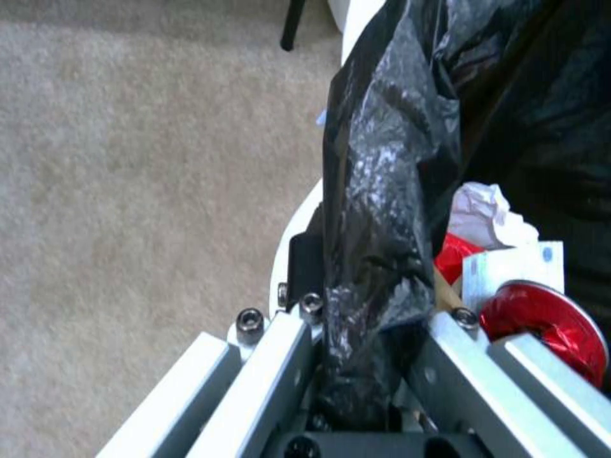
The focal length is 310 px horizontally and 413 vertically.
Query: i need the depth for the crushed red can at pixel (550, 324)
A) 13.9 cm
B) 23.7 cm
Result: A) 13.9 cm
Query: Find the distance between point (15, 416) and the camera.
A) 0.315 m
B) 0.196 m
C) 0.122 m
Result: A) 0.315 m
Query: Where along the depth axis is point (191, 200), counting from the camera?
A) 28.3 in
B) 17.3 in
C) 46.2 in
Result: B) 17.3 in
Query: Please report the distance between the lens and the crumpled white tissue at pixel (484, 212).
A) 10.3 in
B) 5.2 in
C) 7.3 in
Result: C) 7.3 in
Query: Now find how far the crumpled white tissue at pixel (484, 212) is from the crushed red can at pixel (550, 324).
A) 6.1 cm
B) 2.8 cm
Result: A) 6.1 cm
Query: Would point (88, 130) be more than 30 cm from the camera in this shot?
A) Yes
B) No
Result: A) Yes
